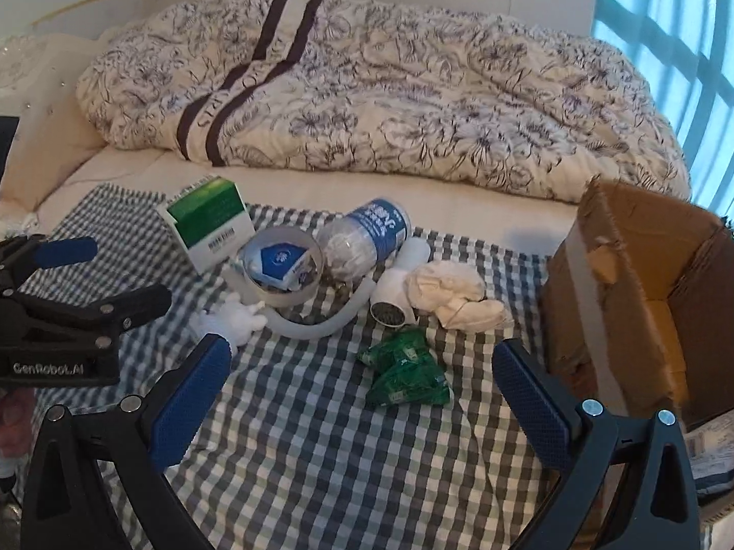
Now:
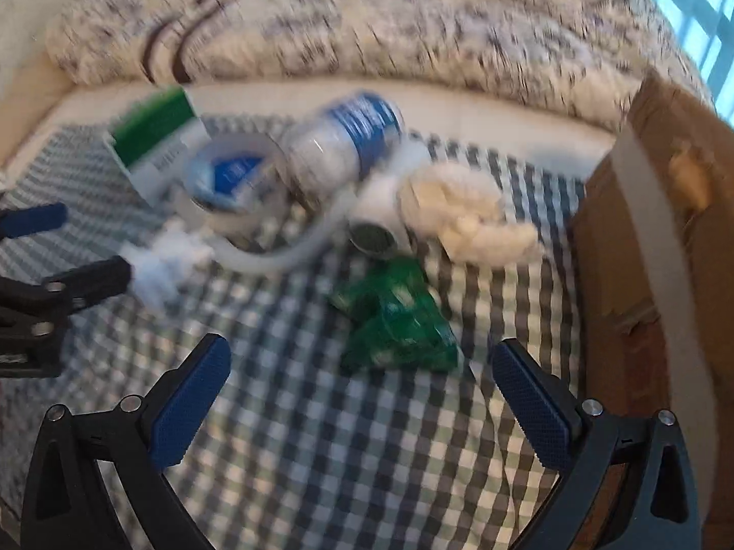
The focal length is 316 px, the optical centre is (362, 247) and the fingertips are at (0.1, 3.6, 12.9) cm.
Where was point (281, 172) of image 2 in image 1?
[315, 260]
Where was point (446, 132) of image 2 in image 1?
[443, 227]
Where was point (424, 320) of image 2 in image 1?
[425, 370]
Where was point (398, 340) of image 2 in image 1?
[408, 384]
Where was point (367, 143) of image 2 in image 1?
[383, 242]
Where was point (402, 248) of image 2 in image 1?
[409, 321]
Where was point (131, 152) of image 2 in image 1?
[192, 234]
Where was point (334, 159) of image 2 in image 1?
[359, 253]
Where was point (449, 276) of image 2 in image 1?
[443, 339]
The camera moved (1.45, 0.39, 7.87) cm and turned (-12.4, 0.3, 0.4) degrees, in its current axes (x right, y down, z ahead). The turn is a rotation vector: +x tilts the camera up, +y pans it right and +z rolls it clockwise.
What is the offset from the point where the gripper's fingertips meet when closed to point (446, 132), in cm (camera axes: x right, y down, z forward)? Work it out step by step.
Same point in image 1: (443, 227)
Lens distortion: too large to triangulate
Depth ≈ 28.9 cm
Right of the camera ≈ 8.2 cm
Down from the camera ≈ -11.3 cm
From the fingertips = (right, down, depth) - fingertips = (8.2, -11.3, 28.9) - (0.1, 3.6, 12.9) = (8.1, -14.9, 16.0) cm
Is that point where the fingertips would close? no
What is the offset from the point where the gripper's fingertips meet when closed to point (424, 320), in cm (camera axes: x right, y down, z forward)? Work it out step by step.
Same point in image 1: (425, 370)
Lens distortion: too large to triangulate
Depth ≈ 16.4 cm
Right of the camera = (x - centre x) · depth / focal length = (424 - 362) · 16.4 / 316 = 3.2 cm
Down from the camera = (y - centre y) · depth / focal length = (320 - 247) · 16.4 / 316 = 3.8 cm
From the fingertips = (right, down, depth) - fingertips = (3.2, 3.8, 16.4) - (0.1, 3.6, 12.9) = (3.1, 0.2, 3.5) cm
Is that point where the fingertips would close? no
